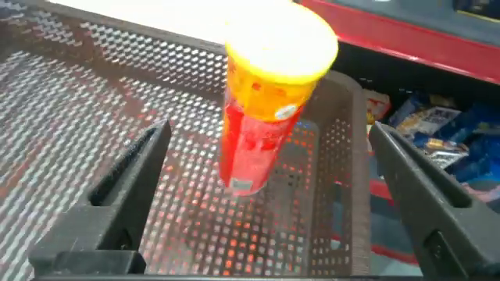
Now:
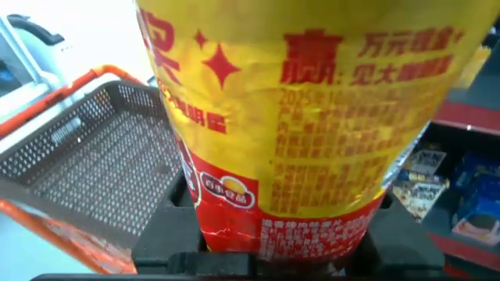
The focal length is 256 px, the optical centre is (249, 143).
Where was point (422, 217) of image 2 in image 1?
hidden
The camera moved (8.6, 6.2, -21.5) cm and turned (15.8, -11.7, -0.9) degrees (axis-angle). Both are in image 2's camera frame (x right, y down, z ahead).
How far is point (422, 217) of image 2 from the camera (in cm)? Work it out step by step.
Same point in image 1: hidden, so can't triangulate
Depth ≈ 73.7 cm
